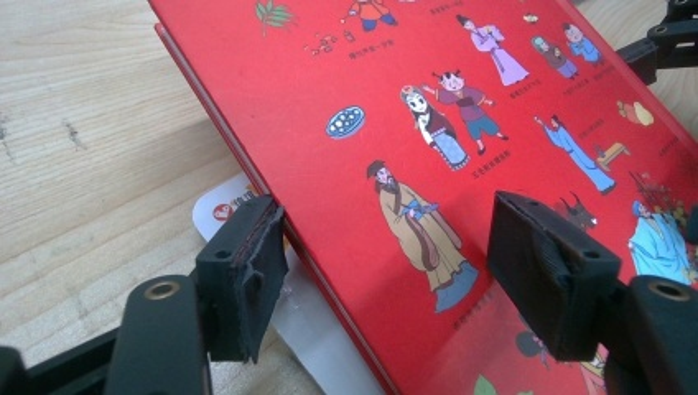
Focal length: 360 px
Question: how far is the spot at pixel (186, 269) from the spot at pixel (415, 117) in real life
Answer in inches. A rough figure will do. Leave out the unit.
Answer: 4

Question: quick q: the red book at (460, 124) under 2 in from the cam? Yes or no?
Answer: No

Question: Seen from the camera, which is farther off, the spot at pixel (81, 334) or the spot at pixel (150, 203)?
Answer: spot at pixel (150, 203)

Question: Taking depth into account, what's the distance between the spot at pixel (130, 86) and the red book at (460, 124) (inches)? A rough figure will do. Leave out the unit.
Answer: 6

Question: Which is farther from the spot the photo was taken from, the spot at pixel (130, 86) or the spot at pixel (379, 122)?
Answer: spot at pixel (130, 86)

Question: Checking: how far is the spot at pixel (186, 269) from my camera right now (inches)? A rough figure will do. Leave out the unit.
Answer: 5

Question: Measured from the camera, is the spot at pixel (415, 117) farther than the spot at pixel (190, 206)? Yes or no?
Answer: No

